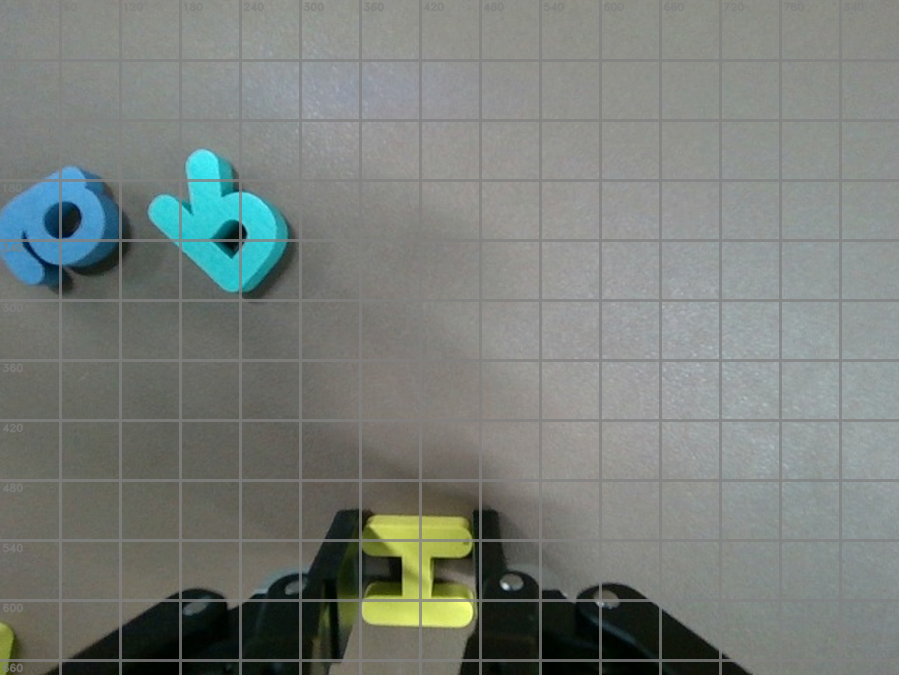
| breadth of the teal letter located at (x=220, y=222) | 3 cm |
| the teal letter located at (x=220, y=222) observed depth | 15 cm |
